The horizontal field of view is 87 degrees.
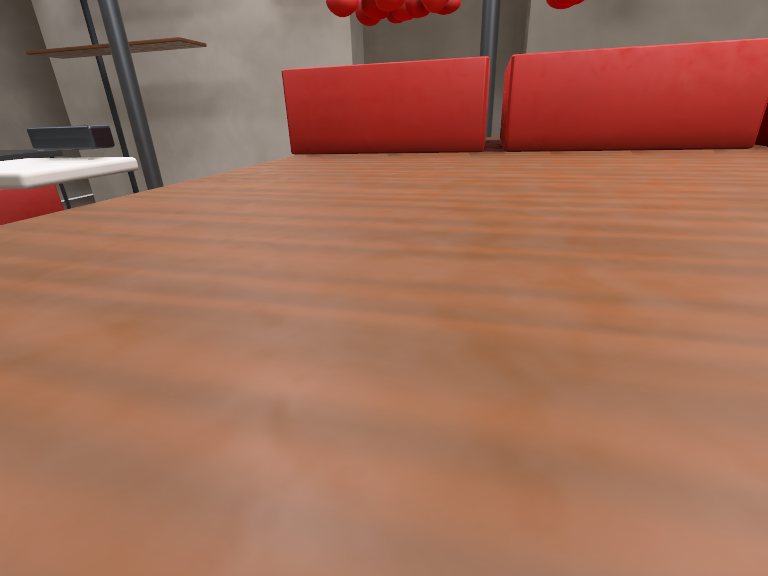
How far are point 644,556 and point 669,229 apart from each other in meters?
0.342

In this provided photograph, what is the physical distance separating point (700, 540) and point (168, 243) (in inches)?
15.83

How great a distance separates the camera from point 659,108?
3.032ft

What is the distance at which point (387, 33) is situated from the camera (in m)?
4.314

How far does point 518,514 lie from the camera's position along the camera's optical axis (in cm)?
11.2

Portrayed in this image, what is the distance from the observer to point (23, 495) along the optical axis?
0.124 metres

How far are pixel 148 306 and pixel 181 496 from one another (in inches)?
6.26

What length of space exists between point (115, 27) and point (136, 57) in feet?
5.427

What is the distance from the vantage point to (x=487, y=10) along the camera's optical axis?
2675 mm

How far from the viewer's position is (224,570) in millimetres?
101

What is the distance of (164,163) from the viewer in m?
4.497

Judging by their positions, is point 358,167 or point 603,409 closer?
point 603,409

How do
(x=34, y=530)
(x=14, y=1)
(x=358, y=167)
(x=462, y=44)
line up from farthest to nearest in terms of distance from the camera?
(x=14, y=1) → (x=462, y=44) → (x=358, y=167) → (x=34, y=530)

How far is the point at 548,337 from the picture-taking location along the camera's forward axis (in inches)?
7.80

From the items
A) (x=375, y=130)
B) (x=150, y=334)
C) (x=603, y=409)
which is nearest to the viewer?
(x=603, y=409)

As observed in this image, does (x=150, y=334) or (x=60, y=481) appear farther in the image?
(x=150, y=334)

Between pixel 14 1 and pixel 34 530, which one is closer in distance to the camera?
pixel 34 530

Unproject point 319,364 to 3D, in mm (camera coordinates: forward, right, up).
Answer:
(183, -29, -35)

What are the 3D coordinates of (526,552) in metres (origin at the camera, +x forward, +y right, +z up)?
(0.103, 0.036, -0.068)

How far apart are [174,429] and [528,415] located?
0.130m

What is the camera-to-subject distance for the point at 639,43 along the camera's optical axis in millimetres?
3188

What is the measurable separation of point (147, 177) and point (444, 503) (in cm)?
362.1

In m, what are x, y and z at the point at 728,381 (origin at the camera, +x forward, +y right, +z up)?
(0.163, 0.139, -0.038)
